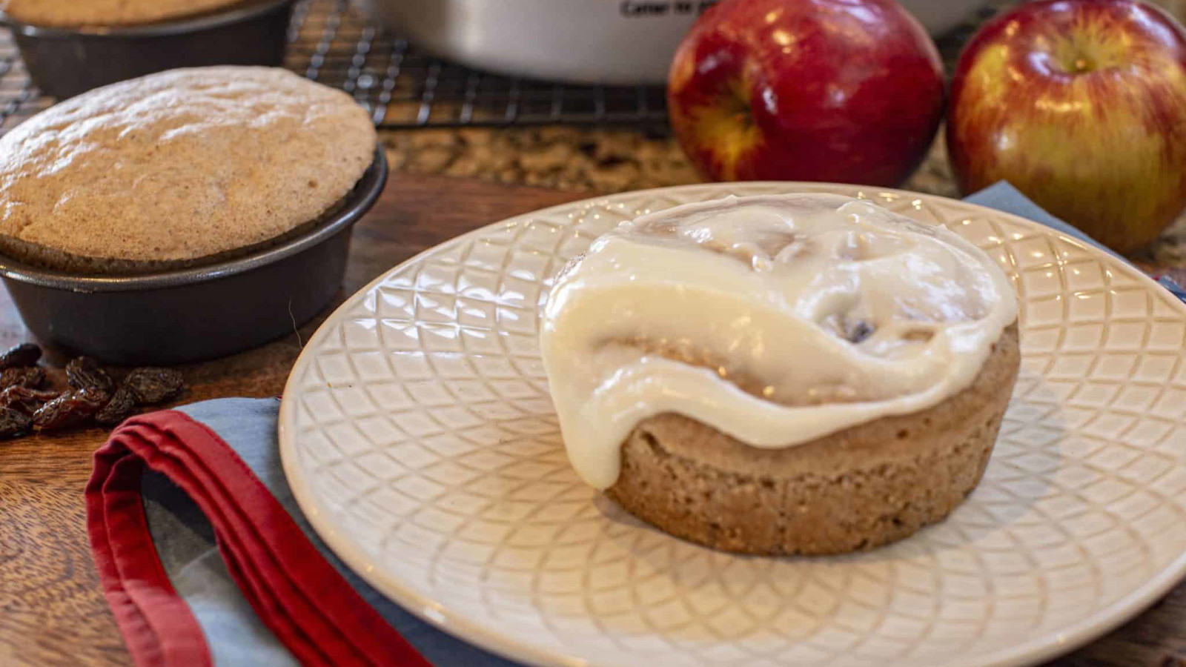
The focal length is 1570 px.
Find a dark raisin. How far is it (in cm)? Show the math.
Pixel: (69, 410)
Edges: (33, 424), (107, 396)
Span in pixels = √((107 − 33)² + (424 − 396)²) = 79 px
Actual span ≈ 1.7 cm
Depth = focal length × actual span / span in pixels = 1570 × 1.7 / 79 = 33.8 cm
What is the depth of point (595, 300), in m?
0.283
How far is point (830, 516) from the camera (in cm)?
27.6
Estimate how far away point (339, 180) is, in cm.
36.9
